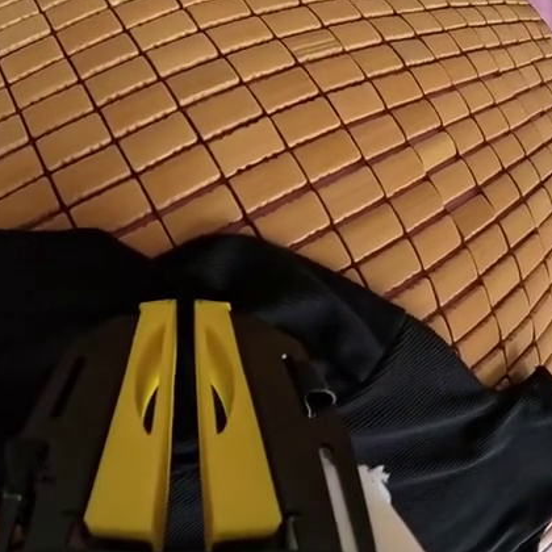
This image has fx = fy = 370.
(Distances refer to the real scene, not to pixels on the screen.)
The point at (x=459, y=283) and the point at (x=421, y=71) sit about six inches from each other.
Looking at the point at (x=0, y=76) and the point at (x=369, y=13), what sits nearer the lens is the point at (x=0, y=76).
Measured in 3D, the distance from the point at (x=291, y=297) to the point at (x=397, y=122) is five inches.
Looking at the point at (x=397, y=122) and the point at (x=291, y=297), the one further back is the point at (x=397, y=122).
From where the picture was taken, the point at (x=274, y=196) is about seven inches away.
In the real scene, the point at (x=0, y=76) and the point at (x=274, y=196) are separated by seven inches, point to point.
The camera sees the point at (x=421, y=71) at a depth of nine inches.
